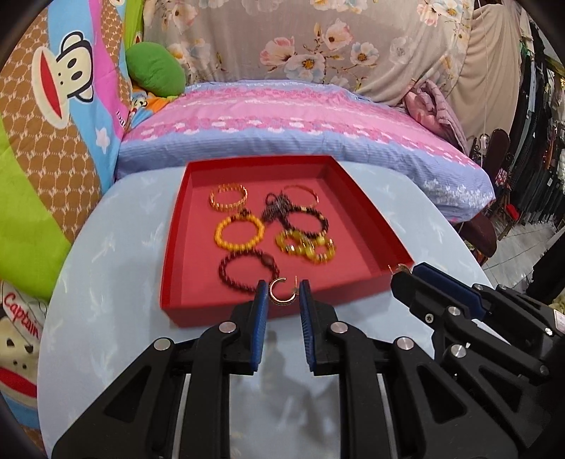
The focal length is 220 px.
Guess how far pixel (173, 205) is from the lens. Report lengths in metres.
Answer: 0.304
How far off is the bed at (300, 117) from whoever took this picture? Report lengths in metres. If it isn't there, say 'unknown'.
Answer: 0.569
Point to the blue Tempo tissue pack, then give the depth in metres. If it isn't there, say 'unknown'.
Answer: unknown
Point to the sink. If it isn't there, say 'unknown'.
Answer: unknown
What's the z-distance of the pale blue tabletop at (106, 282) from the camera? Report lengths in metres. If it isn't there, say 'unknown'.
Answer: 0.194
